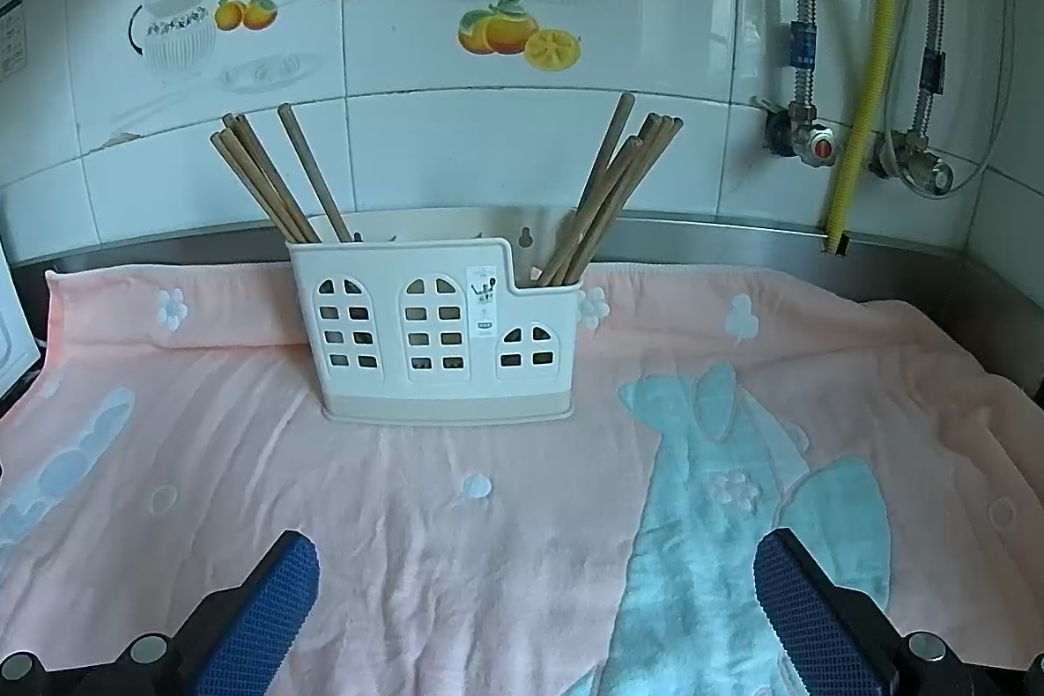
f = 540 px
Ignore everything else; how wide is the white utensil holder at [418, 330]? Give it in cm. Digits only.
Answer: 18.7
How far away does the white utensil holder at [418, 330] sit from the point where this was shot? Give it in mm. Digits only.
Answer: 353
